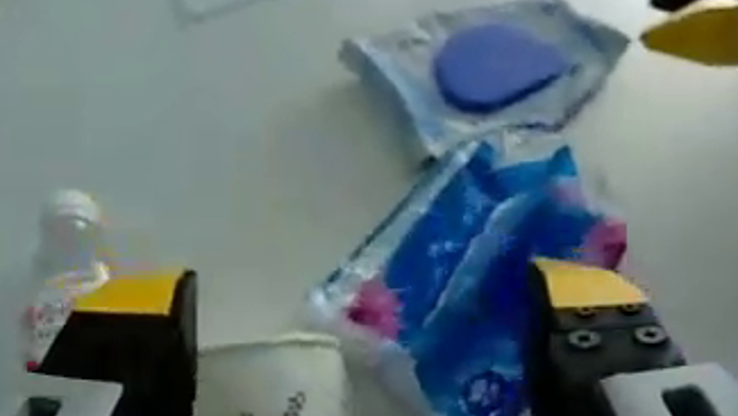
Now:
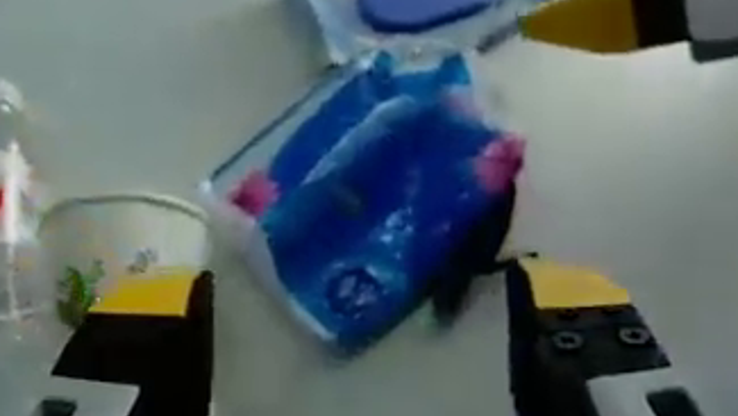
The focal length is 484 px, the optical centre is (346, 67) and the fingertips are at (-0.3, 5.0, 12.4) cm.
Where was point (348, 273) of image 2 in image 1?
[479, 376]
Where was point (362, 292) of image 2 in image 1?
[493, 392]
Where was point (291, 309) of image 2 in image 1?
out of view
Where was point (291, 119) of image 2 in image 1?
[398, 220]
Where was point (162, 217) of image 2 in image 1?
[303, 356]
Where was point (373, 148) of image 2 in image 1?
[498, 255]
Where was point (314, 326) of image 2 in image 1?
out of view
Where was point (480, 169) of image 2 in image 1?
[588, 257]
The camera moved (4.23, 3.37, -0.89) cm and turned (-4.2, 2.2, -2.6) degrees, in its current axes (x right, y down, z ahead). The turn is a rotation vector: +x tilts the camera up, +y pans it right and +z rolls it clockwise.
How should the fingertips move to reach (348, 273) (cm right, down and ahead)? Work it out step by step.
Match in image 1: (479, 376)
Lens distortion: too large to triangulate
Depth by eye ~ 18.4 cm
Right of the camera ~ 0.1 cm
Down from the camera ~ 8.4 cm
Offset = (right, down, depth) - fingertips = (0.1, 8.4, 18.4) - (-0.3, 5.0, 12.4) = (0.4, 3.4, 6.0) cm
Between the fingers? no
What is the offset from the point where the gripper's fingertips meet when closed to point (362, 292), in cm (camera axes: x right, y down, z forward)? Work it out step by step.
Match in image 1: (493, 392)
Lens distortion: too large to triangulate
Depth by eye ~ 17.9 cm
Right of the camera ~ 0.6 cm
Down from the camera ~ 9.0 cm
Offset = (right, down, depth) - fingertips = (0.6, 9.0, 17.9) - (-0.3, 5.0, 12.4) = (0.9, 4.0, 5.5) cm
Between the fingers? no
